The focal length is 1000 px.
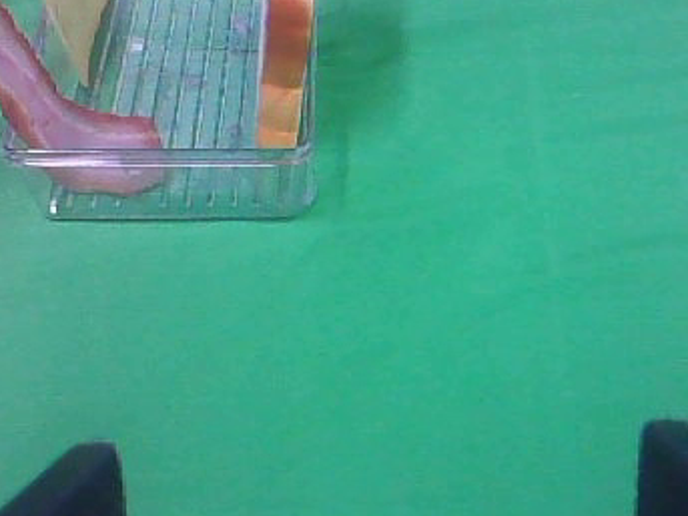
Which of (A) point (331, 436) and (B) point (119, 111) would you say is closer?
(A) point (331, 436)

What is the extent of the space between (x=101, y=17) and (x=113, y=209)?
145 mm

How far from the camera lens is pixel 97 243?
45.8 cm

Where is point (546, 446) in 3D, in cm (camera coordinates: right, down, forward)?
(7.9, 7.4, 39.2)

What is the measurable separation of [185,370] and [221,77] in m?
0.180

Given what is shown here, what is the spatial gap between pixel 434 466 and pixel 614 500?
6.9cm

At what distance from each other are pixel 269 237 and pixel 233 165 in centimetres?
3.7

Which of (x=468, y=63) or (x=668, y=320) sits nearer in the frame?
(x=668, y=320)

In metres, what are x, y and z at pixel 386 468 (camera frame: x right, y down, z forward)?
(0.016, 0.081, 0.387)

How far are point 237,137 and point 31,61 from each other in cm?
10.4

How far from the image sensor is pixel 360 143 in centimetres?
49.7

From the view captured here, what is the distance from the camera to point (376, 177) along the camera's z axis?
48.3 centimetres

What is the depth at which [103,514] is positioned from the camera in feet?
0.358

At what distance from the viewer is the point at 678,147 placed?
0.493m

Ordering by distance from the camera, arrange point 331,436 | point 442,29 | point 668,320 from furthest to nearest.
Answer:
point 442,29 > point 668,320 > point 331,436

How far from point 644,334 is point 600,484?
0.075 m

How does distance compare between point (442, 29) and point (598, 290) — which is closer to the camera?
point (598, 290)

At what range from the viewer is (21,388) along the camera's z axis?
41.2cm

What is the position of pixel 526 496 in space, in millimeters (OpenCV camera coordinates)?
(69, 90, 379)

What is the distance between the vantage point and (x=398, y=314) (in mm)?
432

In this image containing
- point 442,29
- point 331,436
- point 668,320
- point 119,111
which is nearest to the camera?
point 331,436

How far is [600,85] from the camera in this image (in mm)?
521

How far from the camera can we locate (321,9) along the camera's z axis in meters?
0.562
